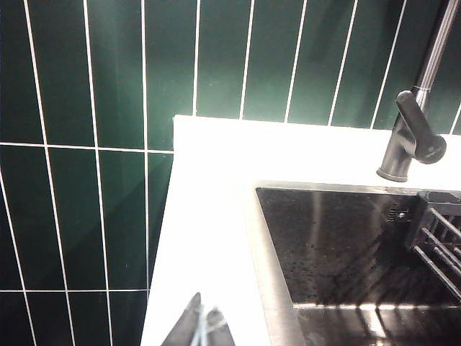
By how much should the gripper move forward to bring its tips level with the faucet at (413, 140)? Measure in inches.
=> Roughly 13.7 inches.
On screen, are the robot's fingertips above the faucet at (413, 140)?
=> No.
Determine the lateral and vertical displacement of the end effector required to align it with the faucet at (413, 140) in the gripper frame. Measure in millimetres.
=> Right: 245 millimetres; down: 97 millimetres.
